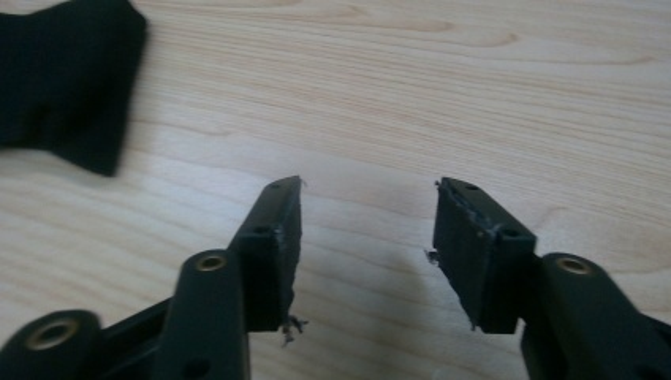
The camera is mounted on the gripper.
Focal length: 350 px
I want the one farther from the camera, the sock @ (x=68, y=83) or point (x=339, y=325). the sock @ (x=68, y=83)
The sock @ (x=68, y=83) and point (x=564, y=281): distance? ~0.198m
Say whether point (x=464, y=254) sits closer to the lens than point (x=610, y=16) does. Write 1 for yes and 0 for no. 1
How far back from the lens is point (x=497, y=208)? ~0.079m
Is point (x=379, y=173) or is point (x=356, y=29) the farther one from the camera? point (x=356, y=29)
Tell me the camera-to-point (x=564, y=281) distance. ~0.063m
